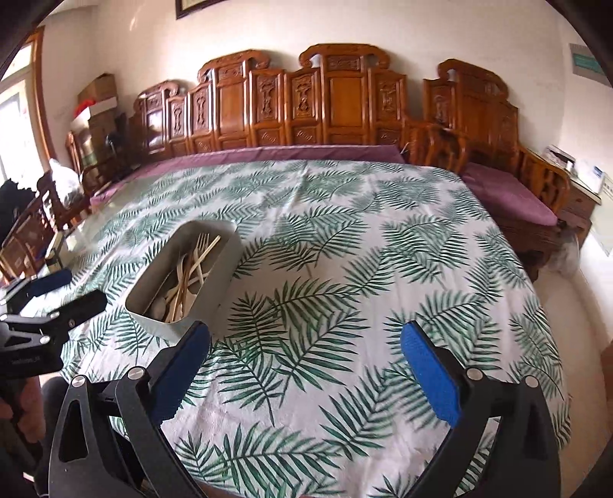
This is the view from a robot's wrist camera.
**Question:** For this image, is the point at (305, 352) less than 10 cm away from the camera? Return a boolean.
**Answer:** False

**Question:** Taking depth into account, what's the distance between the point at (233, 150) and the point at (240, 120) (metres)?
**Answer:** 0.209 m.

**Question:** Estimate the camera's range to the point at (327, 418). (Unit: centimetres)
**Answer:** 20.1 cm.

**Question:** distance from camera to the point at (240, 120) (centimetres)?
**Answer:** 126.3 cm.

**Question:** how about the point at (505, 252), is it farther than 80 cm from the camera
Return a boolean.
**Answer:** False

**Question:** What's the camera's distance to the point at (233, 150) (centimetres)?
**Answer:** 132.2 cm.

